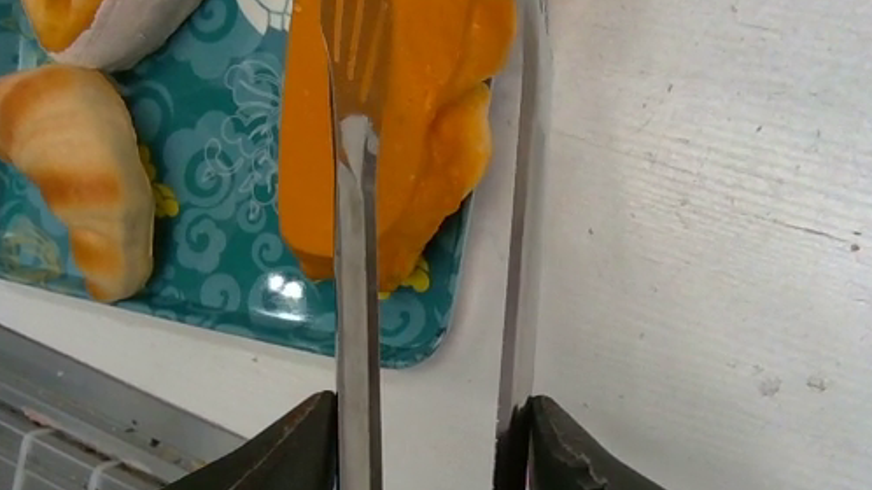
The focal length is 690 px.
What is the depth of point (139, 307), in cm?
31.3
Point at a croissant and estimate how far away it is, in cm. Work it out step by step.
Position in the image: (58, 121)
Edge pixels: (46, 199), (136, 138)
Size in pixels = √((136 − 46)² + (199 − 138)²) = 109 px
Physical size ≈ 4.4 cm
Distance from the camera = focal length × physical size / size in pixels = 690 × 4.4 / 109 = 27.9 cm
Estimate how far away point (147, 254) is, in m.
0.30
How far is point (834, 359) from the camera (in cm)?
23.7
